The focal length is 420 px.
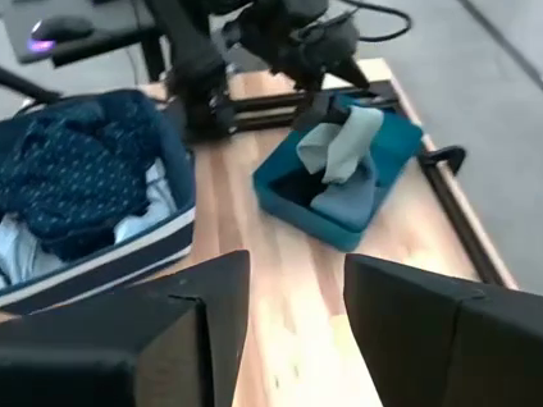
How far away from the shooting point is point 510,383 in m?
0.06

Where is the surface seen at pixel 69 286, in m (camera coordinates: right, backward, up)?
(-0.245, -0.496, -0.100)

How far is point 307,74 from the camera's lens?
540 millimetres

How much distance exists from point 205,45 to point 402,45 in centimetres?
224.2

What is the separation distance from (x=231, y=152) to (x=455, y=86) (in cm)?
196.5

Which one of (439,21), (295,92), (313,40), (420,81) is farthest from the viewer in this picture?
(439,21)

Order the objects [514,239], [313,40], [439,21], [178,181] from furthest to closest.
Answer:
[439,21], [514,239], [178,181], [313,40]

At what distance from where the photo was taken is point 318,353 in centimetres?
53.4

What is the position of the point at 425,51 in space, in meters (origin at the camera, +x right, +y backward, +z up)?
(0.928, -2.522, 0.914)

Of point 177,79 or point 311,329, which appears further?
point 177,79

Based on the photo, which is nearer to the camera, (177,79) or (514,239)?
(177,79)

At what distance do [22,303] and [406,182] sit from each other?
1.931 feet

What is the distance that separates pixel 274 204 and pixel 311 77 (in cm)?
19.4

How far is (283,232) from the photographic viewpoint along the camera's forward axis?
646 mm

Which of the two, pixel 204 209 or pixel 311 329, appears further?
pixel 204 209

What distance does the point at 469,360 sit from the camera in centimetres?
6.2

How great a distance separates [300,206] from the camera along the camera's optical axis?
1.961ft

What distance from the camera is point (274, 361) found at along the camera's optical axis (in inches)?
20.77

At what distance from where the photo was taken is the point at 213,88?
70.7 centimetres

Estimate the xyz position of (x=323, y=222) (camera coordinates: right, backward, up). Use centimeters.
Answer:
(7.3, -59.1, -2.6)

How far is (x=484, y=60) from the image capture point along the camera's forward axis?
245.5 cm

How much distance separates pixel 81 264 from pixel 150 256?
10.0 centimetres

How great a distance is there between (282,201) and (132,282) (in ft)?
0.80
